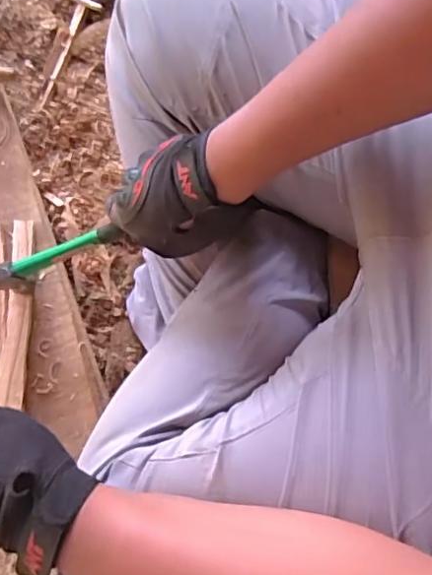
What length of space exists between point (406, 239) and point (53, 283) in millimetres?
369

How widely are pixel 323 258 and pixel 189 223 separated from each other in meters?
0.163

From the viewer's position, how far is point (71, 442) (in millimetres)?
573

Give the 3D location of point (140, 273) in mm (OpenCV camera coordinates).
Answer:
(-84, -19, 624)

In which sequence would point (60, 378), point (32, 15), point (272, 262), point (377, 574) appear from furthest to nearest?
point (32, 15) → point (60, 378) → point (272, 262) → point (377, 574)

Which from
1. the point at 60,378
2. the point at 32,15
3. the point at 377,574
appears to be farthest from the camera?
the point at 32,15

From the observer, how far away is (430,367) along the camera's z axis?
0.389 meters

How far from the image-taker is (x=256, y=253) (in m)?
0.524

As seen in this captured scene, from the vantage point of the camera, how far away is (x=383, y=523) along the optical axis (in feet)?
1.249

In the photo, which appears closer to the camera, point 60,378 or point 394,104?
point 394,104

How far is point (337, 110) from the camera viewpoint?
1.177 feet

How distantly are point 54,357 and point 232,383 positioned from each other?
0.223 m

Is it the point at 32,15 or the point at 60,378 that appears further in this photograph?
the point at 32,15

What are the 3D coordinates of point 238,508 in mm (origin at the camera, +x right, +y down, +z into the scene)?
(13, 137, 374)

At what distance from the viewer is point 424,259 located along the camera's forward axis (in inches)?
15.95

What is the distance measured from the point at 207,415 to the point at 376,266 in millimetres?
170

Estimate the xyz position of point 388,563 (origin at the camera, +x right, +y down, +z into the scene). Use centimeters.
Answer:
(9.7, 15.5, 34.4)

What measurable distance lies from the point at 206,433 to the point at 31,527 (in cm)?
12.8

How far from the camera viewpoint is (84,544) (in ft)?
1.214

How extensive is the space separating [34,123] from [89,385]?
32.8 centimetres

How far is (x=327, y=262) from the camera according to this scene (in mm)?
539

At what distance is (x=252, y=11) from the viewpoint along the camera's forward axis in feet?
1.520
